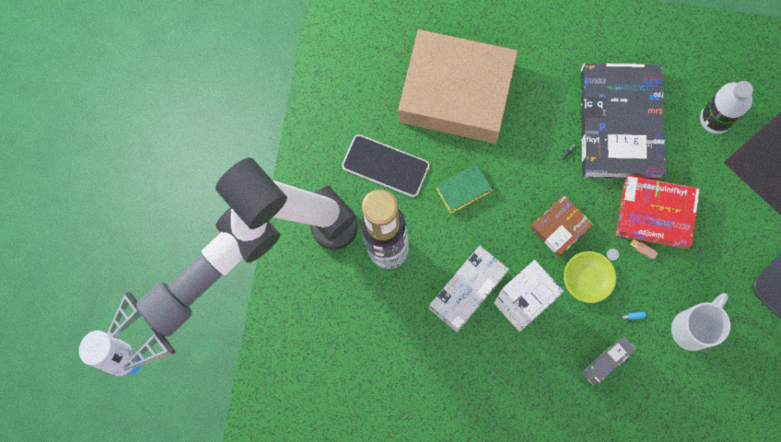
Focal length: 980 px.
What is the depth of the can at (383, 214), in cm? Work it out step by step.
Actual size ≈ 5.1 cm
Edge pixels: (364, 216), (398, 213)
Size in pixels = sqrt((398 - 364)^2 + (216 - 213)^2) = 34 px
Depth = focal length * actual size / size in pixels = 980 * 5.1 / 34 = 147.0 cm
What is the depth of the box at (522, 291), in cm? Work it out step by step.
Actual size ≈ 6.8 cm
Edge pixels: (513, 280), (541, 311)
Size in pixels = sqrt((541 - 513)^2 + (311 - 280)^2) = 42 px
Depth = focal length * actual size / size in pixels = 980 * 6.8 / 42 = 158.7 cm
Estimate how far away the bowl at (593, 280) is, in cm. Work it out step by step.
Actual size ≈ 9.2 cm
Edge pixels: (571, 258), (608, 295)
Size in pixels = sqrt((608 - 571)^2 + (295 - 258)^2) = 52 px
Depth = focal length * actual size / size in pixels = 980 * 9.2 / 52 = 173.4 cm
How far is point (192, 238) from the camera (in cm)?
243.0
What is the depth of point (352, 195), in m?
1.82
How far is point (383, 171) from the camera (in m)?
1.82
